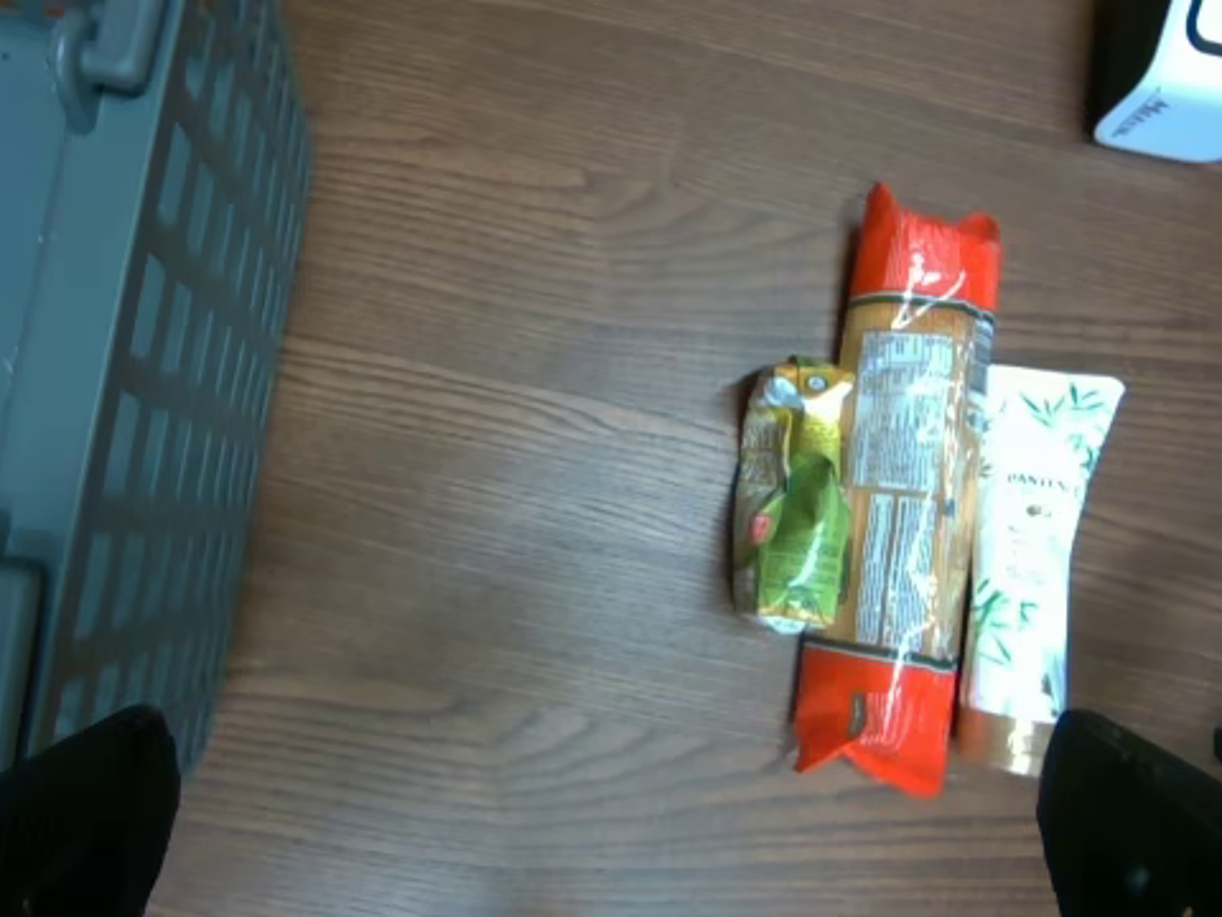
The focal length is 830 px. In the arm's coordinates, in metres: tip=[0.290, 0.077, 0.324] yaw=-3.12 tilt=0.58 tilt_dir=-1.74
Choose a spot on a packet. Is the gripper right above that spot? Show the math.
Packet: at (793, 513)
Spot straight below the gripper: (513, 597)
Error right in the picture ≈ 0.130 m
Error up in the picture ≈ 0.043 m
Picture right, in the arm's axes = (cos(yaw), sin(yaw)) = (cos(-3.12), sin(-3.12)) = (-1.000, -0.022)
Picture up, in the arm's axes = (-sin(yaw), cos(yaw)) = (0.022, -1.000)
Move = error right * picture right + error up * picture up = 0.130 * (-1.000, -0.022) + 0.043 * (0.022, -1.000) = (-0.129, -0.046) m
Target = tip + move = (0.290, 0.077) + (-0.129, -0.046) = (0.161, 0.031) m
Length of the move = sqrt((-0.129)^2 + (-0.046)^2) = 0.137 m
Lined up (within 0.02 m)? 0.137 >= 0.02, so no
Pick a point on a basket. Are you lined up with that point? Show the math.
Basket: at (80, 113)
Spot straight below the gripper: (513, 597)
Error right in the picture ≈ -0.097 m
Error up in the picture ≈ 0.109 m
Picture right, in the arm's axes = (cos(yaw), sin(yaw)) = (cos(-3.12), sin(-3.12)) = (-1.000, -0.022)
Picture up, in the arm's axes = (-sin(yaw), cos(yaw)) = (0.022, -1.000)
Move = error right * picture right + error up * picture up = -0.097 * (-1.000, -0.022) + 0.109 * (0.022, -1.000) = (0.099, -0.107) m
Target = tip + move = (0.290, 0.077) + (0.099, -0.107) = (0.389, -0.030) m
Length of the move = sqrt(0.099^2 + (-0.107)^2) = 0.146 m
Lined up (within 0.02 m)? 0.146 >= 0.02, so no
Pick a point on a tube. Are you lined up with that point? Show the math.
Tube: at (1047, 419)
Spot straight below the gripper: (513, 597)
Error right in the picture ≈ 0.280 m
Error up in the picture ≈ 0.097 m
Picture right, in the arm's axes = (cos(yaw), sin(yaw)) = (cos(-3.12), sin(-3.12)) = (-1.000, -0.022)
Picture up, in the arm's axes = (-sin(yaw), cos(yaw)) = (0.022, -1.000)
Move = error right * picture right + error up * picture up = 0.280 * (-1.000, -0.022) + 0.097 * (0.022, -1.000) = (-0.278, -0.103) m
Target = tip + move = (0.290, 0.077) + (-0.278, -0.103) = (0.012, -0.026) m
Length of the move = sqrt((-0.278)^2 + (-0.103)^2) = 0.296 m
Lined up (within 0.02 m)? 0.296 >= 0.02, so no
